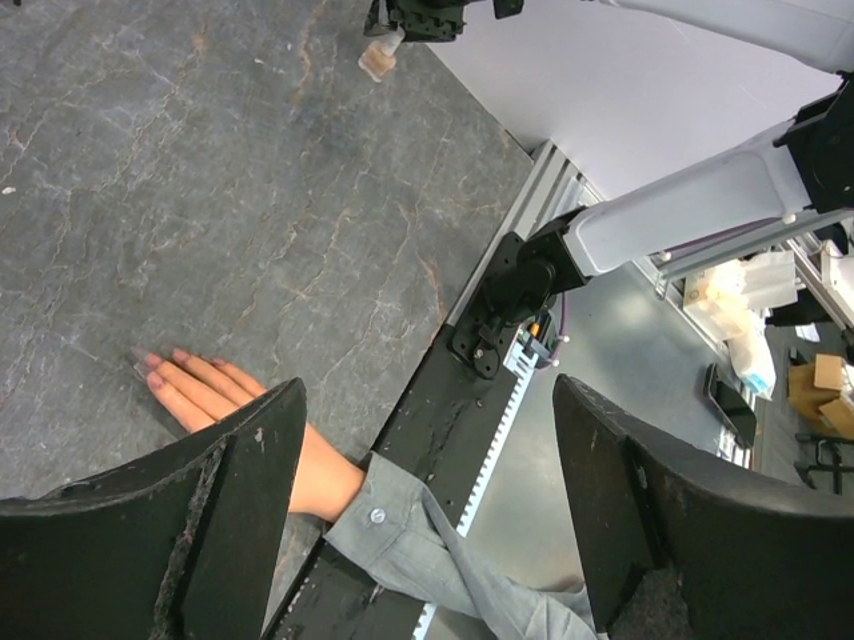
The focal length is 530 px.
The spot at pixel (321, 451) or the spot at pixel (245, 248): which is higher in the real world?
The spot at pixel (321, 451).
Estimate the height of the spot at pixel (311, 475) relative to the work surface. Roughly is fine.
3 cm.
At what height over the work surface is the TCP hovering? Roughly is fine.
33 cm.
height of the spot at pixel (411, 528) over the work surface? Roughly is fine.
5 cm.
